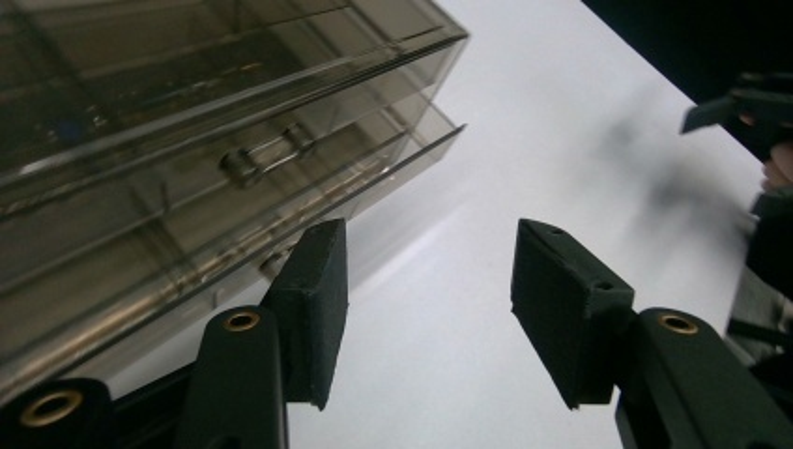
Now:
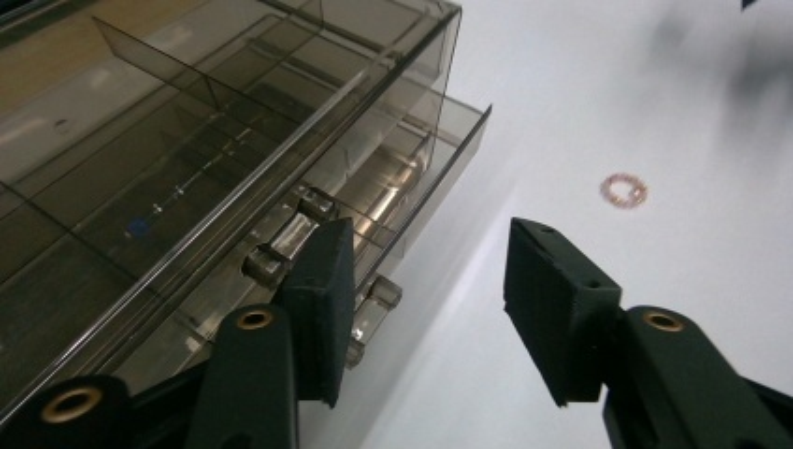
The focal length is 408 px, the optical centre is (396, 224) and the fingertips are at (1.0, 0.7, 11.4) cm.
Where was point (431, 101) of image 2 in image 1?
[416, 103]
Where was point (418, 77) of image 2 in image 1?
[412, 77]
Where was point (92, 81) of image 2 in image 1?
out of view
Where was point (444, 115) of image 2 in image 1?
[423, 119]
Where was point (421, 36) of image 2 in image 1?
[428, 43]
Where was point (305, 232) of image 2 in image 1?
[283, 154]
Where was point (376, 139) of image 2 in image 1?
[356, 115]
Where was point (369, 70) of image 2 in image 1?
[371, 52]
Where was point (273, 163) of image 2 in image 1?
[270, 89]
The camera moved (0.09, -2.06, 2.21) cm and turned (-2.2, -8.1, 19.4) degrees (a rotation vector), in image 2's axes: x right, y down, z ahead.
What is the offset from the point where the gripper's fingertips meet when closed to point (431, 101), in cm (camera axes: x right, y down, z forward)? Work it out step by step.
In image 1: (416, 103)
Lens distortion: small
Corrected for the turn = (416, 103) rotated by (2.2, 8.1, -19.4) degrees = (429, 75)
Parallax in y = 75 − 101 = -26 px
Pixels from centre = 75 − 224 = -149 px
Depth = (focal length × move down − pixels from centre × move ahead) / parallax = (408 × (-2.06) − (-149) × 2.21) / (-26) = (-840.48 − (-329.29)) / (-26) = -511.19 / (-26) = 19.7 cm
Right of the camera = (x − centre x) × depth / focal length = (431 − 396) × 19.7 / 408 = 1.7 cm
Down from the camera = (y − centre y) × depth / focal length = (101 − 224) × 19.7 / 408 = -5.9 cm
Offset = (right, down, depth) − fingertips = (1.7, -5.9, 19.7) − (1.0, 0.7, 11.4) = (0.7, -6.6, 8.3) cm
Between the fingers? no
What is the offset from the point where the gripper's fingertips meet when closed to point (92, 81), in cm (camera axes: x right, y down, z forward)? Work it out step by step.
In image 1: out of view, so can't triangulate
Depth by eye ≈ 17.5 cm
Right of the camera ≈ -13.2 cm
Down from the camera ≈ -6.2 cm
Offset = (right, down, depth) − fingertips = (-13.2, -6.2, 17.5) − (1.0, 0.7, 11.4) = (-14.2, -6.9, 6.1) cm
Between the fingers? no
